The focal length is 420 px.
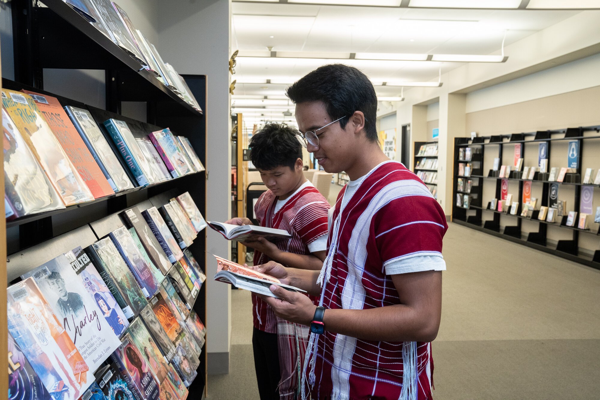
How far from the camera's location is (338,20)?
6141mm

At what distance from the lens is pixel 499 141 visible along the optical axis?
804cm

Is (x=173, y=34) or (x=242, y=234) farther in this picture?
(x=173, y=34)

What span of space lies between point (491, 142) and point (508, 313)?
4.99m

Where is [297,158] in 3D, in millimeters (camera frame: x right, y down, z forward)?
(-10, -183, 1860)

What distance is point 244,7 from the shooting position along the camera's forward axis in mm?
5523

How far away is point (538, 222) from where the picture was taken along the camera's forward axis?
7.25m

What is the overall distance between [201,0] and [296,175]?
168cm

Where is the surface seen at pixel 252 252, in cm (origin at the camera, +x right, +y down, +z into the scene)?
(-66, 73, 589)

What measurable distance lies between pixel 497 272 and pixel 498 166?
3537 millimetres

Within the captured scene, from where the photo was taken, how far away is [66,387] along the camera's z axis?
78 centimetres

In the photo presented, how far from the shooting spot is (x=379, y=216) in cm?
103

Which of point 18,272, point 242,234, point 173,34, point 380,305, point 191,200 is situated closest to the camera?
point 18,272

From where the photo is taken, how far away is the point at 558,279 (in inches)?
194

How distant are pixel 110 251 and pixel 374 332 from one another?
75cm

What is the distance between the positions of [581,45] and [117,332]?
668 centimetres

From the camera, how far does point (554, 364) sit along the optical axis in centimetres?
297

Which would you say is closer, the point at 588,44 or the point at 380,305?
the point at 380,305

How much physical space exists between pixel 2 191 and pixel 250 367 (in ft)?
8.73

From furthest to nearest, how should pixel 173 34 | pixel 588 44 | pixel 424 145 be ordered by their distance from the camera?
1. pixel 424 145
2. pixel 588 44
3. pixel 173 34

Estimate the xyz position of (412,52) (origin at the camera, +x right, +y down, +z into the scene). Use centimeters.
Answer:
(218, -285, 818)

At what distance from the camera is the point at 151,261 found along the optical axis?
4.83ft

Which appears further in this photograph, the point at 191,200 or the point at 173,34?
the point at 173,34
